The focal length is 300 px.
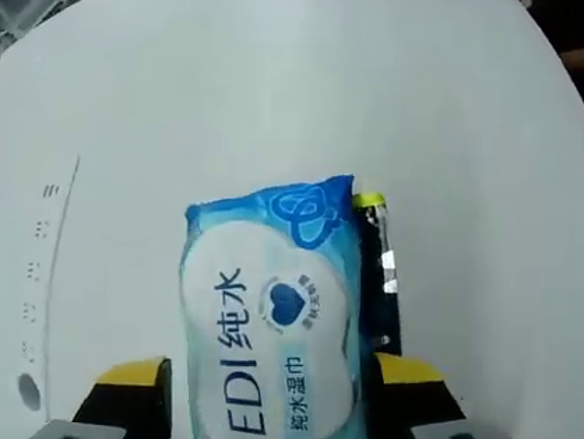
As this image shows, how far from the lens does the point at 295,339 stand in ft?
0.35

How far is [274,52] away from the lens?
243 mm

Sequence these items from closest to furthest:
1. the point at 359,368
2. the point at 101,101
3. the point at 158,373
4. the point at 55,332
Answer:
the point at 158,373, the point at 359,368, the point at 55,332, the point at 101,101

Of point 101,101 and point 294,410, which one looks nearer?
point 294,410

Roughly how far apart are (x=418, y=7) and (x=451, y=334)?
0.33 m

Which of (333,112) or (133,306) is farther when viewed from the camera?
(333,112)

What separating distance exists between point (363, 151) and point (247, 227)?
118 mm

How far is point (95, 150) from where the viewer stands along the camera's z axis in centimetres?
23.4

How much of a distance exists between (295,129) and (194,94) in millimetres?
101

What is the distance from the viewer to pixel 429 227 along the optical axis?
185 mm

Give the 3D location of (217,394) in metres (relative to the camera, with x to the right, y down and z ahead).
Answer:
(-0.031, 0.077, 0.110)

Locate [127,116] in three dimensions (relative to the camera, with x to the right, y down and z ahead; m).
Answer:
(-0.154, -0.101, 0.241)

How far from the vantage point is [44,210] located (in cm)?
22.2

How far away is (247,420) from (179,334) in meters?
0.10

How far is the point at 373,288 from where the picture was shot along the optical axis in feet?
0.56

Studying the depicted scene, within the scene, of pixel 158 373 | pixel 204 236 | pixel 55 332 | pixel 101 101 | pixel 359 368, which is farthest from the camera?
pixel 101 101

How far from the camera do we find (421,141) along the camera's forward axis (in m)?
0.20

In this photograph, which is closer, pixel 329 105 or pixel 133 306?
pixel 133 306

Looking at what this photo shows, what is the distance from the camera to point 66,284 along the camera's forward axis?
0.644ft

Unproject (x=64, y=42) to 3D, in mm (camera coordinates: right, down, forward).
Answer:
(-376, -315, 326)

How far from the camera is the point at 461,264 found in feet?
0.58

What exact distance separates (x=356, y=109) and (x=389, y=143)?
0.122 ft

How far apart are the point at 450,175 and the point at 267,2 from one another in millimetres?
268
